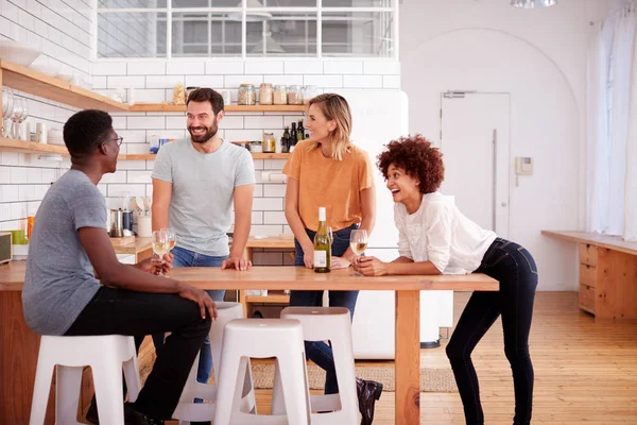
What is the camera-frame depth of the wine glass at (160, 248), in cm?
275.0
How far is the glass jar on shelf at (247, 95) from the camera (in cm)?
542.6
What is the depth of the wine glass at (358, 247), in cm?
280.9
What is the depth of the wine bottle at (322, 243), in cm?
290.8
